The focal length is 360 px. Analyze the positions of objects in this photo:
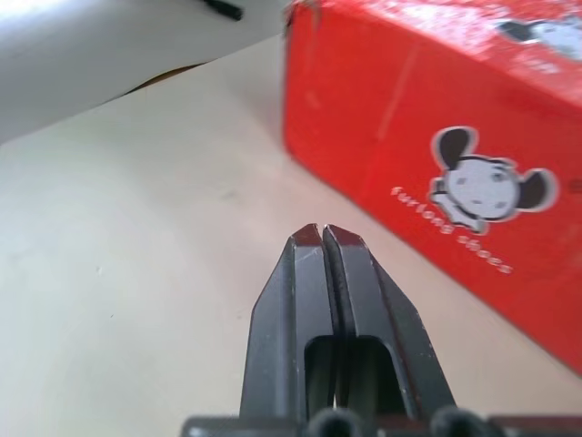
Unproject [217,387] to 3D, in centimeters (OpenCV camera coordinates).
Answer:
(-2.5, 5.8, 12.3)

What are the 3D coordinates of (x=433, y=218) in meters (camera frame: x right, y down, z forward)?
(0.062, -0.001, 0.157)

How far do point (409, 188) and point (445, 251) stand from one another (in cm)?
3.3

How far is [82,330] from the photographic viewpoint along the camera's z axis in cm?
13.0

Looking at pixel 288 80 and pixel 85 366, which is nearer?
pixel 85 366

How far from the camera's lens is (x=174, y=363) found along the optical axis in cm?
12.7

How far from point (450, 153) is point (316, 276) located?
95mm

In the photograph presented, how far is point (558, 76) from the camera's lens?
0.115m

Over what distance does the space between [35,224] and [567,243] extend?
0.691 feet

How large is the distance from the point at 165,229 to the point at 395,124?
0.109 m

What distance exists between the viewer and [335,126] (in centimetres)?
17.1

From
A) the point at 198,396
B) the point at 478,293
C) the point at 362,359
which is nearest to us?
the point at 362,359

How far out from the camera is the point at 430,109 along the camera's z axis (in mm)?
135

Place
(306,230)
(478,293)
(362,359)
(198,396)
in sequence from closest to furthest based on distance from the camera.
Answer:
1. (362,359)
2. (306,230)
3. (198,396)
4. (478,293)

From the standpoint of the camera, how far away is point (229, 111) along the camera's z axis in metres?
0.219

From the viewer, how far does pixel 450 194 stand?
145 millimetres

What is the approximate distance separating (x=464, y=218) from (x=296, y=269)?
103 millimetres

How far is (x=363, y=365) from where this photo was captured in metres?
0.063

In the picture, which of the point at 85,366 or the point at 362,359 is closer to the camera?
the point at 362,359

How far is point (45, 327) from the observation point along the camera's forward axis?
129 millimetres

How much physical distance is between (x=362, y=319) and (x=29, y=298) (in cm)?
13.4

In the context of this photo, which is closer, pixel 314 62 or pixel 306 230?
pixel 306 230

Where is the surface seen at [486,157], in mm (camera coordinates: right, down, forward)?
(70, -23, 129)
